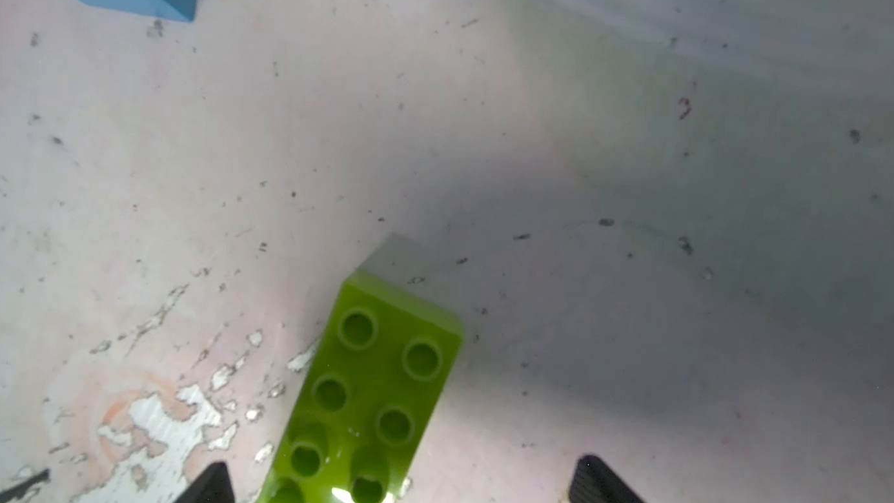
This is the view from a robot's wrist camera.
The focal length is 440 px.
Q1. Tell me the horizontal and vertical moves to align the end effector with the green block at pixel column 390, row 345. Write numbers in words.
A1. Left: zero centimetres / up: two centimetres.

